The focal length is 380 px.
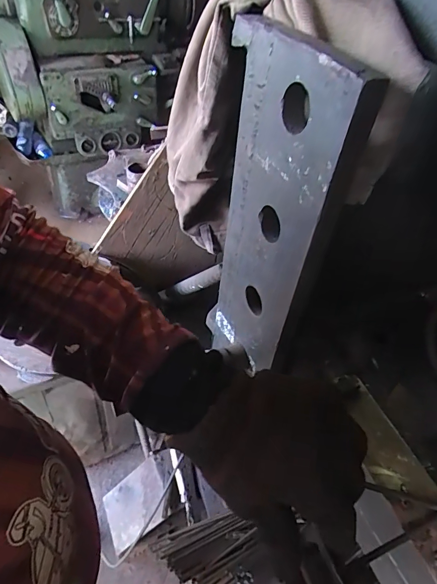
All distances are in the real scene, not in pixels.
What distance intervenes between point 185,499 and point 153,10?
1.91 meters

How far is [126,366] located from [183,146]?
231mm

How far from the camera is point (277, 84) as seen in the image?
0.27m

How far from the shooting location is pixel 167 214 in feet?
1.96

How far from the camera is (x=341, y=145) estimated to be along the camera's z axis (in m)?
0.23

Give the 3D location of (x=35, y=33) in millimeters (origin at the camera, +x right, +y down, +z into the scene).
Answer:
(-767, -1083, 1588)

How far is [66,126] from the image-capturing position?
5.863 feet

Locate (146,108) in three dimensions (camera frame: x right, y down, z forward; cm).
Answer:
(-36.3, -92.7, 191.5)

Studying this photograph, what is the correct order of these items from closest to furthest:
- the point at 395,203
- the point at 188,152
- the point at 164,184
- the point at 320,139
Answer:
the point at 320,139 → the point at 188,152 → the point at 395,203 → the point at 164,184

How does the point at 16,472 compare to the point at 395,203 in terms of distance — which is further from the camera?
the point at 395,203

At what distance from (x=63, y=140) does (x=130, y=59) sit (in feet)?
1.62

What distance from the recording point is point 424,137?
43.8 centimetres

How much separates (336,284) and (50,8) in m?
1.72

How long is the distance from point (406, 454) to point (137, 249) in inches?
17.58

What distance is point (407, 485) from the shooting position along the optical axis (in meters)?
0.31

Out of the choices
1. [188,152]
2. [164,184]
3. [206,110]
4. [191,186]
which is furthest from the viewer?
[164,184]

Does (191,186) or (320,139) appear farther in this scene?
(191,186)

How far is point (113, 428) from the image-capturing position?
1.12 meters

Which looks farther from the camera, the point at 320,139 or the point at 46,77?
the point at 46,77

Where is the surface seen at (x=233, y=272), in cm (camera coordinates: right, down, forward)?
(1.7, -2.2, 42.5)

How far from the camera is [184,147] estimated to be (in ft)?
1.24

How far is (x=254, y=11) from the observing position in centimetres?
27.5

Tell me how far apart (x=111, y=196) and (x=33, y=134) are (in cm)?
138.5
